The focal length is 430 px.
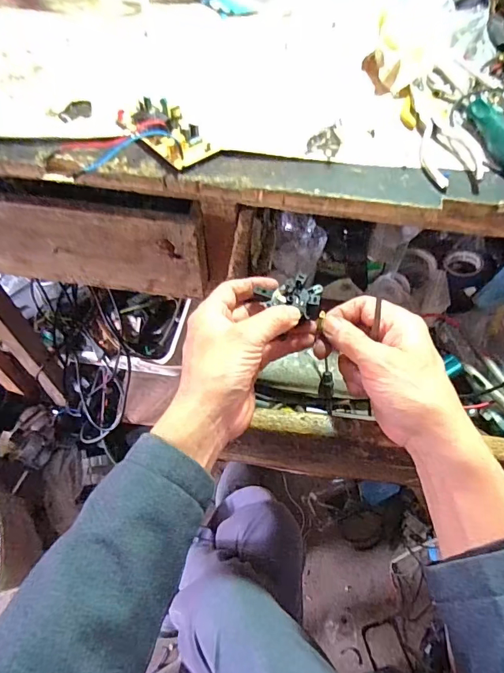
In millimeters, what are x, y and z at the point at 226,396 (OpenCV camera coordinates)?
(-18, 43, 307)

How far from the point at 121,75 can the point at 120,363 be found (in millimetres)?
532

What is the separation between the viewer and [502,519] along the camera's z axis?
0.284 metres

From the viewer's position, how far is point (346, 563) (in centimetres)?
95.6

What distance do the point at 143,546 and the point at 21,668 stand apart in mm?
82

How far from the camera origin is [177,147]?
1.238 feet

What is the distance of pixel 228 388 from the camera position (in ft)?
1.002

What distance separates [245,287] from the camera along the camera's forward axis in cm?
38.2

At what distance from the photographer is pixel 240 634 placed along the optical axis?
1.272 ft

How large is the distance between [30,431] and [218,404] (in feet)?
2.929

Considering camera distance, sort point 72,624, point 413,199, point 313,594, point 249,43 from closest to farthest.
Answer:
point 72,624 < point 413,199 < point 249,43 < point 313,594

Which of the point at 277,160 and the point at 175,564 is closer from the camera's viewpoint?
the point at 175,564

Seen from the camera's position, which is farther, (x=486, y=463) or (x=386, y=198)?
(x=386, y=198)

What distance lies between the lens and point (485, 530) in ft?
0.942

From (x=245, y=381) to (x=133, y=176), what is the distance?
0.218 metres

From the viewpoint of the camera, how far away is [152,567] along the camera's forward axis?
270 mm

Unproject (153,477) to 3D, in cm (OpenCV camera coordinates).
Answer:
(-6.5, 9.2, 28.2)

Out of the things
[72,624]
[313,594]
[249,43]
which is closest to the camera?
[72,624]

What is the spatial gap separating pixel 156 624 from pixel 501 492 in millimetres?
242

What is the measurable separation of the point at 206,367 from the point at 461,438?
0.602 ft

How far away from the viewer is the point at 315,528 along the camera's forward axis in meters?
0.993

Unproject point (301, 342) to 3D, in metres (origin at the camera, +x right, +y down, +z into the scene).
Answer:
(0.043, 0.005, 0.374)
